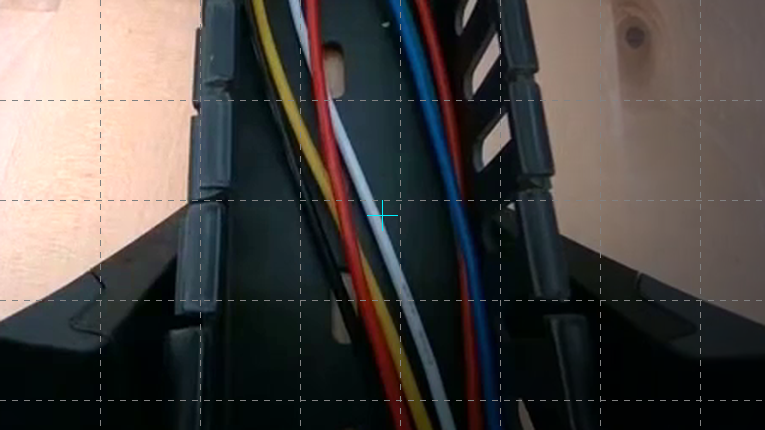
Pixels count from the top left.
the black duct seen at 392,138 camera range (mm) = 102
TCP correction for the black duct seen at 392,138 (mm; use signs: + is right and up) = [+7, +20]
